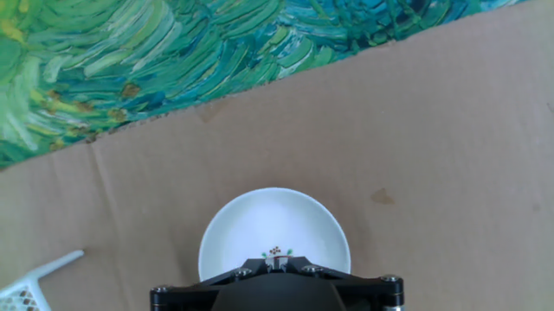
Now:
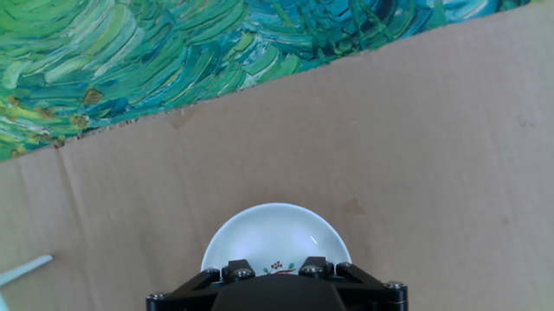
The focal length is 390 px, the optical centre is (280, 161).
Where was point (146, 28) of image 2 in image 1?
[184, 23]
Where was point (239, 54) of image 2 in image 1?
[274, 47]
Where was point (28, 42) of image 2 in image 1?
[70, 37]
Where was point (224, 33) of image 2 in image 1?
[260, 26]
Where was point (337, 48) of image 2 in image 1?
[371, 40]
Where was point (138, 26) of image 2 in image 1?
[175, 20]
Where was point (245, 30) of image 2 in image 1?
[280, 23]
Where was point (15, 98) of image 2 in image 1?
[55, 91]
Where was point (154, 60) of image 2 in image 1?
[191, 55]
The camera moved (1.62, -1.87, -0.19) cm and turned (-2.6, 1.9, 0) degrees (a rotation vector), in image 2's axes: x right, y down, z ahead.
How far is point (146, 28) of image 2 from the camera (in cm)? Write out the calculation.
Same point in image 1: (184, 23)
Lens distortion: small
With the camera's turn undone = (184, 23) rotated by (2.6, -1.9, 0) degrees = (168, 1)
Parallax in y = 1 - 28 = -27 px
Pixels from centre = 1 - 161 = -160 px
Depth = (focal length * move down - pixels from centre * move ahead) / parallax = (390 * (-1.87) - (-160) * (-0.19)) / (-27) = (-729.3 - 30.4) / (-27) = -759.7 / (-27) = 28.1 cm
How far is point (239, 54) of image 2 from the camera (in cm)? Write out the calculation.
Same point in image 1: (274, 47)
Lens distortion: small
With the camera's turn undone = (274, 47) rotated by (2.6, -1.9, 0) degrees = (261, 27)
Parallax in y = 27 - 54 = -27 px
Pixels from centre = 27 - 161 = -134 px
Depth = (focal length * move down - pixels from centre * move ahead) / parallax = (390 * (-1.87) - (-134) * (-0.19)) / (-27) = (-729.3 - 25.46) / (-27) = -754.76 / (-27) = 28.0 cm
